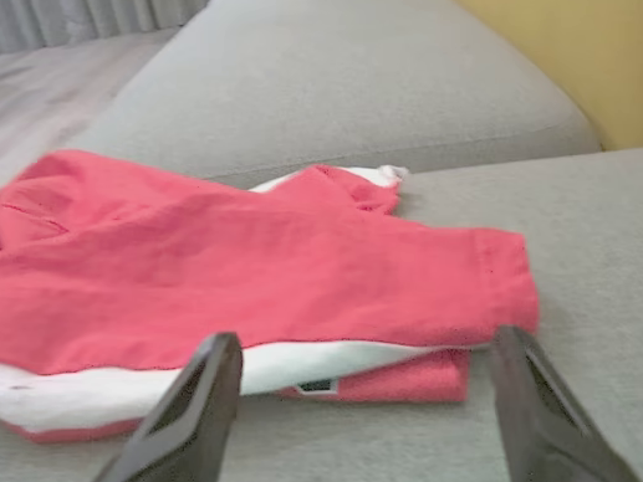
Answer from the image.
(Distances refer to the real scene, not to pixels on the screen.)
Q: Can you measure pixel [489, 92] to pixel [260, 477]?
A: 50.9 cm
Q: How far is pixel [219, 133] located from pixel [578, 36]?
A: 38.8 cm
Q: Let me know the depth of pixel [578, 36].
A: 65.4 cm
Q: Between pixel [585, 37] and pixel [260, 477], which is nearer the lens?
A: Pixel [260, 477]
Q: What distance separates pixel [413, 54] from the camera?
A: 72.1 cm
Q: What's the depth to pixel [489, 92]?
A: 60.8 cm
